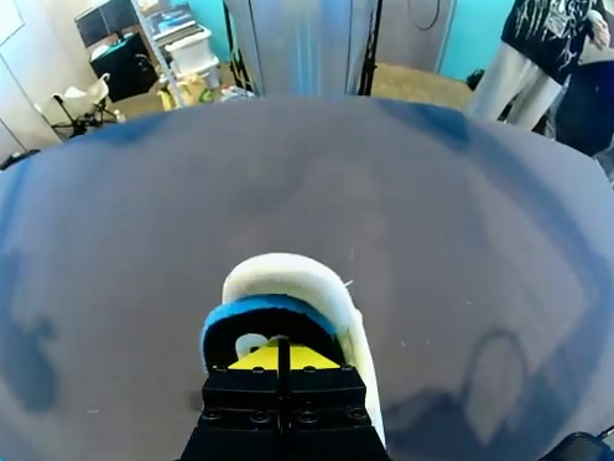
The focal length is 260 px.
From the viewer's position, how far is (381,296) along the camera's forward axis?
19.8 cm

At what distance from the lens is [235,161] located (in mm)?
267

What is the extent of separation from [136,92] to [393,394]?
2611 mm

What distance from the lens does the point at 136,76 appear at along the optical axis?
1602 millimetres

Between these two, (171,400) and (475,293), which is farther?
(475,293)

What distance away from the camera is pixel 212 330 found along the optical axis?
0.09 meters

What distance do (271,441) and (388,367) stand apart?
14.3 centimetres

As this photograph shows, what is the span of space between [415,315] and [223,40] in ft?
6.72

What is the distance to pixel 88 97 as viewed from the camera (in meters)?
1.12

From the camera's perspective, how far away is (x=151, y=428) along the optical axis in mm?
139

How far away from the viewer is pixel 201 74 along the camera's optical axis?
146.1 centimetres

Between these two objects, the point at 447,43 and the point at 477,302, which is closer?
the point at 477,302

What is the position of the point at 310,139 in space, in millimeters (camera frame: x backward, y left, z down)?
(-281, -5, -102)

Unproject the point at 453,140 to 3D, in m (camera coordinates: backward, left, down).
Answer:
(-0.288, -0.192, -0.117)

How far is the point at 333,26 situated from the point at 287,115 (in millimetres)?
366

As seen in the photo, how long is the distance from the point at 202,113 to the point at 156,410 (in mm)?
350

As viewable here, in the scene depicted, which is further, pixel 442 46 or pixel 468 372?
pixel 442 46

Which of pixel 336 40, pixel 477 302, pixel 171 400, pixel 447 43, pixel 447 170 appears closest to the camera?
pixel 171 400

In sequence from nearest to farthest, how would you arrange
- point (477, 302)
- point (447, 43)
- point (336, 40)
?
point (477, 302), point (336, 40), point (447, 43)

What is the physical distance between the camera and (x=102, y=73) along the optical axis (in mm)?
1414

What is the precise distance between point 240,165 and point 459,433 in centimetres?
33.0

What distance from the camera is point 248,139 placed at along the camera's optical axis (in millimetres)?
283

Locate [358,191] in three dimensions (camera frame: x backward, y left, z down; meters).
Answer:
(-0.246, -0.049, -0.037)
